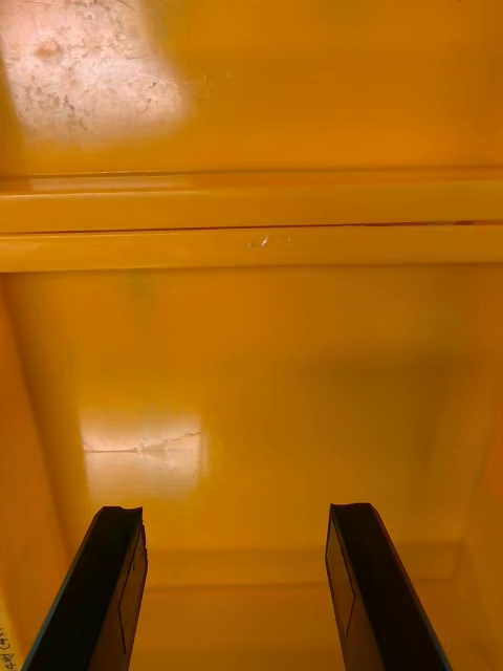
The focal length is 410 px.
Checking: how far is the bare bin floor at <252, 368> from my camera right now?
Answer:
0.253 m.
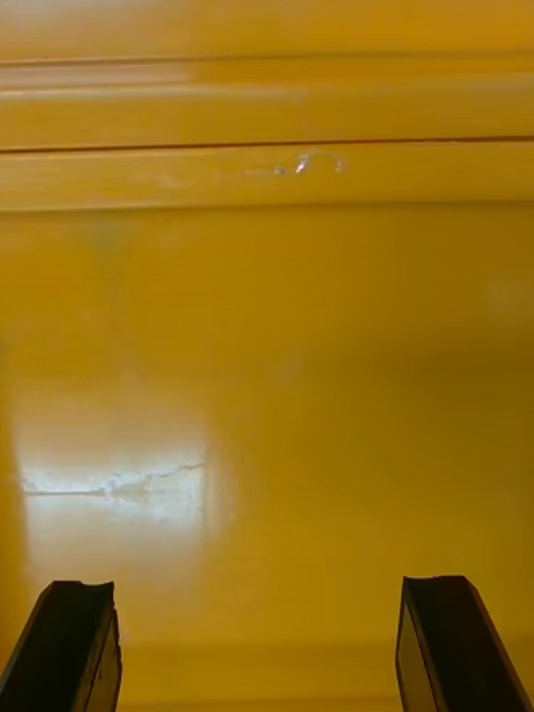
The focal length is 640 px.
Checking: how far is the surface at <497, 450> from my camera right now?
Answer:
0.271 m.
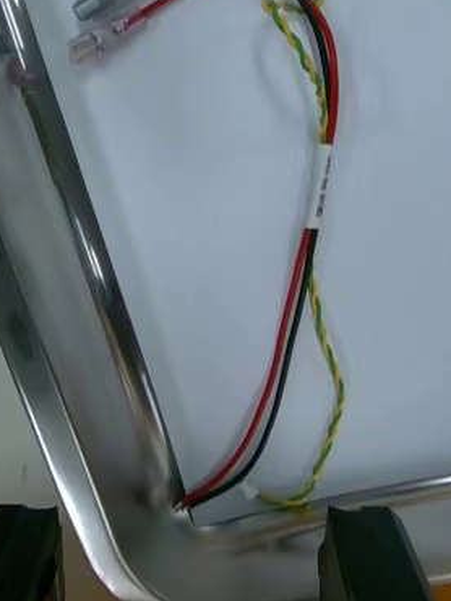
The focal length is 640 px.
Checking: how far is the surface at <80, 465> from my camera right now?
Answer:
0.176 m.
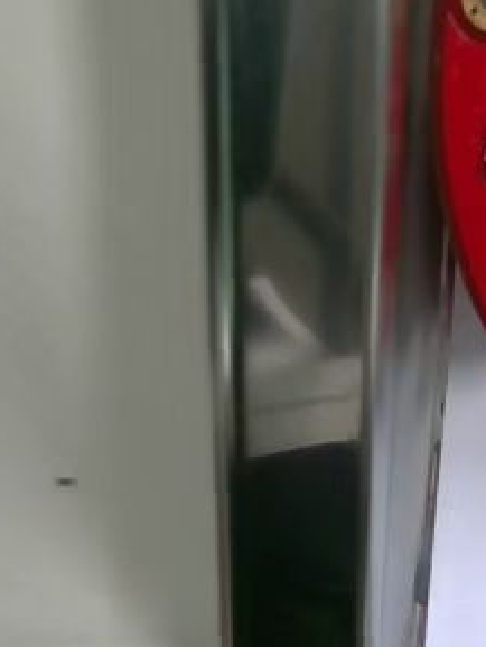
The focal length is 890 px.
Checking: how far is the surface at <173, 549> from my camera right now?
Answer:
0.130 m.
